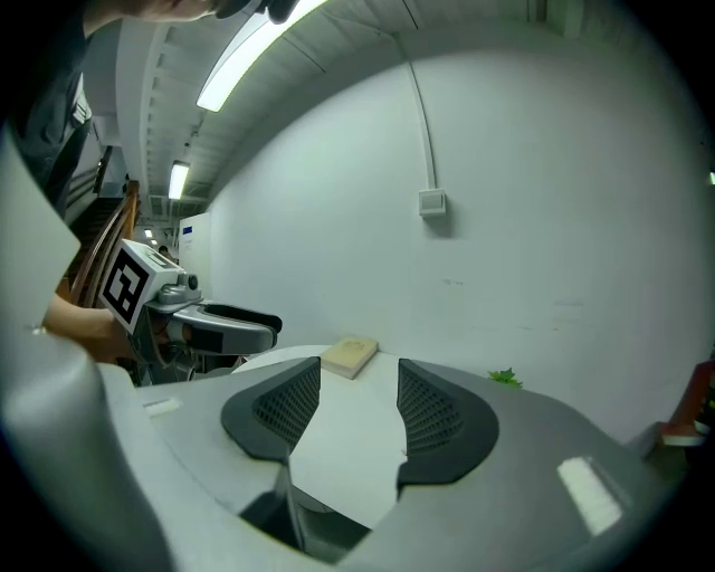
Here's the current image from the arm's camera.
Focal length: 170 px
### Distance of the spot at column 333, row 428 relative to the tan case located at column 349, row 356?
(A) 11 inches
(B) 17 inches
A

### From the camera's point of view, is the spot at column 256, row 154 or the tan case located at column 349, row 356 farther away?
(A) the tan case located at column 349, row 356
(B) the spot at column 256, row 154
B

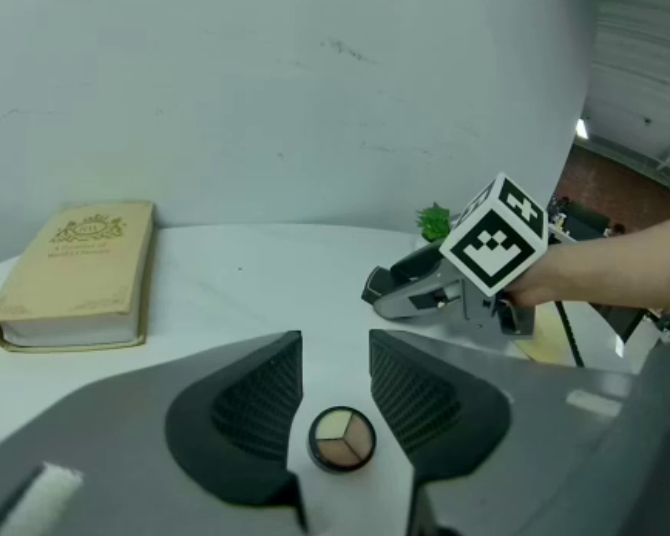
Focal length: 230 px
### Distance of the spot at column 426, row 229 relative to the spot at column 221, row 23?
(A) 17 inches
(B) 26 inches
A

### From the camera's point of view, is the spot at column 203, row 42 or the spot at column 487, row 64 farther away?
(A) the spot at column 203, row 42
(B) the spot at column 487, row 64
B

